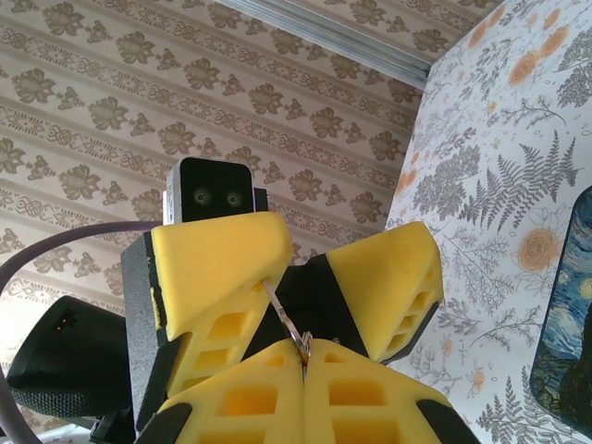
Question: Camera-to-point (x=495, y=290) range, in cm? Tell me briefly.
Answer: Point (x=495, y=290) sits about 35.2 centimetres away.

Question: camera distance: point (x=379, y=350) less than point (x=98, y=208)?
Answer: yes

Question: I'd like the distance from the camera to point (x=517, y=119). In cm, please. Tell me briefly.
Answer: About 40.5 centimetres from the camera.

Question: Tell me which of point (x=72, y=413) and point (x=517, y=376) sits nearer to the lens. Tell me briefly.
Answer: Going with point (x=72, y=413).

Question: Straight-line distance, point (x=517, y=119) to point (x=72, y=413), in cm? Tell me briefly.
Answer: It's about 47.8 centimetres.

